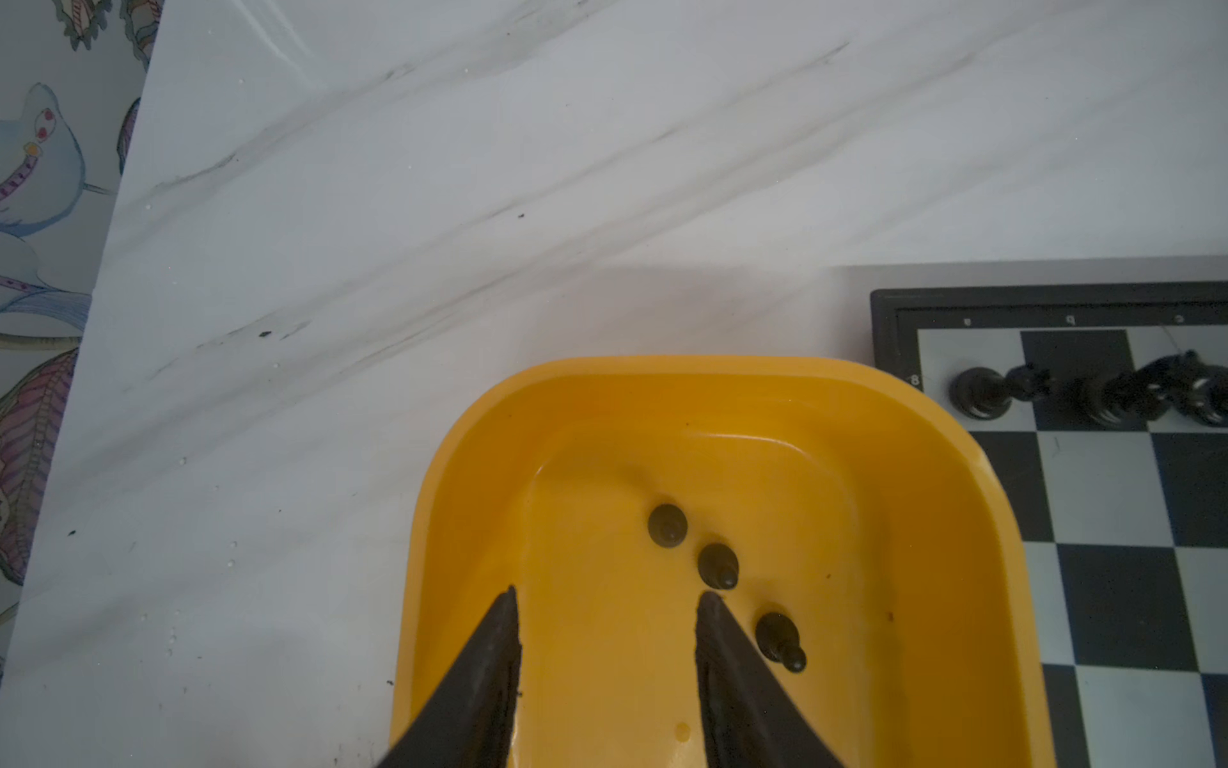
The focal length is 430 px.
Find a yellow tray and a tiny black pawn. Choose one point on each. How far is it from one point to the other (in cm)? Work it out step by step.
Yellow tray: pixel (812, 465), depth ≈ 17.2 cm
Tiny black pawn: pixel (667, 521), depth ≈ 17.0 cm
Difference in the image plane ≈ 6.2 cm
Depth difference = 17.2 - 17.0 = 0.2 cm
Straight-line distance = √(difference in the image plane² + depth difference²) = √(6.2² + 0.2²) = 6.2 cm
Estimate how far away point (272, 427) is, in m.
0.207
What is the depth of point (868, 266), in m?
0.191
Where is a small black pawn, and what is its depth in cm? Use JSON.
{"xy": [982, 390], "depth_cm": 15.0}
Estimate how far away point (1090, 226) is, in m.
0.184
